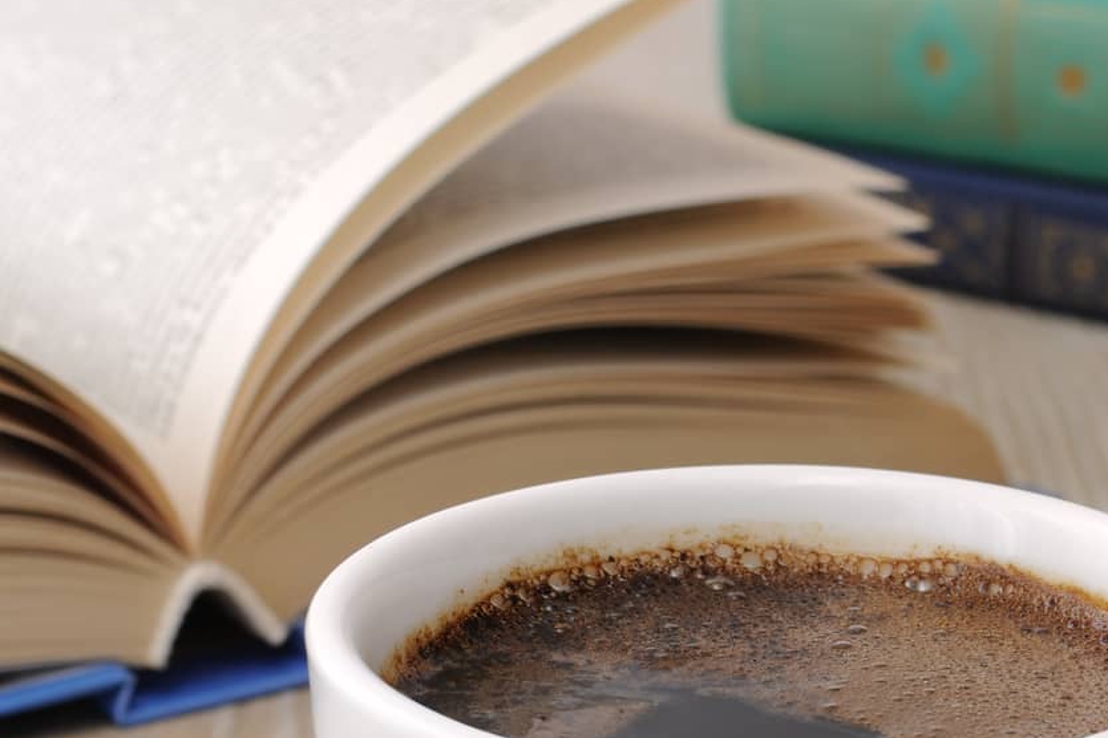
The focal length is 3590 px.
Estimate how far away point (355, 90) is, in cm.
54.3
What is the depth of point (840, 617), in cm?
39.1
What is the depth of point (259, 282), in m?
0.514
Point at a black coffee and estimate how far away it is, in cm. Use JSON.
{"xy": [783, 663], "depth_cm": 38.1}
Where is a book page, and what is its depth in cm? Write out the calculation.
Position in the image: (573, 195)
Opposite edges: (222, 450), (885, 177)
Span in pixels = √((885 - 222)² + (450 - 177)²) = 717 px
Physical span ≈ 11.2 cm
Distance = focal length × physical span / span in pixels = 3590 × 11.2 / 717 = 56.1 cm
